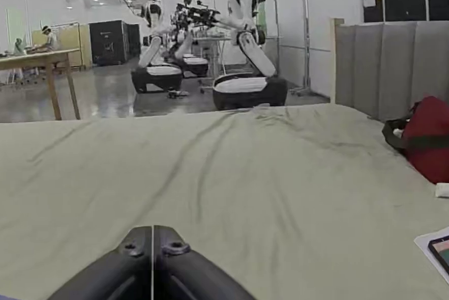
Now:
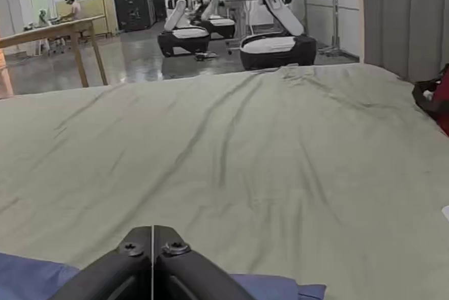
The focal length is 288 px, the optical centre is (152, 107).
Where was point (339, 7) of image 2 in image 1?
[311, 48]
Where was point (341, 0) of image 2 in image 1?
[313, 42]
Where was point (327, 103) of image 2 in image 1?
[299, 142]
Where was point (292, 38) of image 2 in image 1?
[263, 79]
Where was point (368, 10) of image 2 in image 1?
[340, 53]
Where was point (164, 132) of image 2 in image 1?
[140, 169]
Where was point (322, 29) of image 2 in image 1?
[293, 70]
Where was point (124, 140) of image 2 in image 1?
[100, 175]
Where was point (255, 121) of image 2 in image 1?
[229, 160]
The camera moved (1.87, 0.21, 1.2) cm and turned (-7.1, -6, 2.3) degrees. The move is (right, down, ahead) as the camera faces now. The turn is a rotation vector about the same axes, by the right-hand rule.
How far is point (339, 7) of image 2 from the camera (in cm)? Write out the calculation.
Same point in image 1: (311, 48)
Lens distortion: too large to triangulate
Depth ≈ 268.0 cm
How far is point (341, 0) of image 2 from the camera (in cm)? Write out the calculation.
Same point in image 1: (313, 42)
Lens distortion: too large to triangulate
Depth ≈ 262.0 cm
